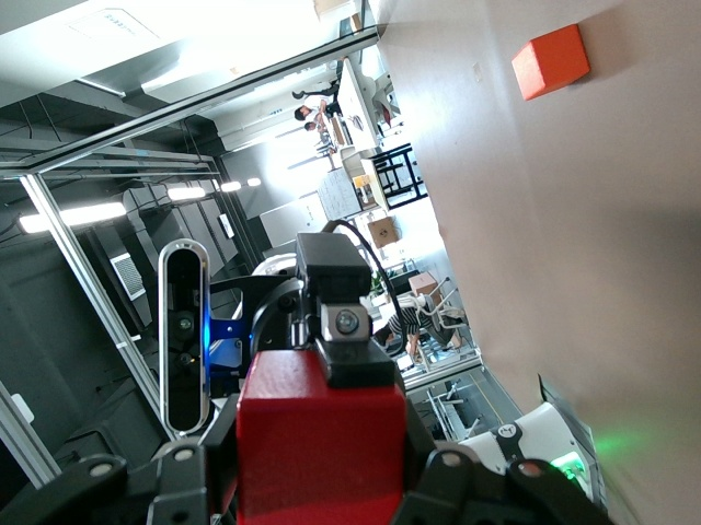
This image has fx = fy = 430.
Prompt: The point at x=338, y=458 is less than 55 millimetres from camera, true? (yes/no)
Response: no

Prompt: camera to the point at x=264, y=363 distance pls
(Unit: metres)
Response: 0.151

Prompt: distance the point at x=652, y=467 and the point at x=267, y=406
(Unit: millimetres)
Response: 666

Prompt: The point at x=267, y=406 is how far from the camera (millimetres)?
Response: 124

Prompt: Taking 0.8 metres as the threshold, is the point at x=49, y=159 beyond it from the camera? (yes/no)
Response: yes

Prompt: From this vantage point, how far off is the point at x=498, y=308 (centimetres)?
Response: 105.0

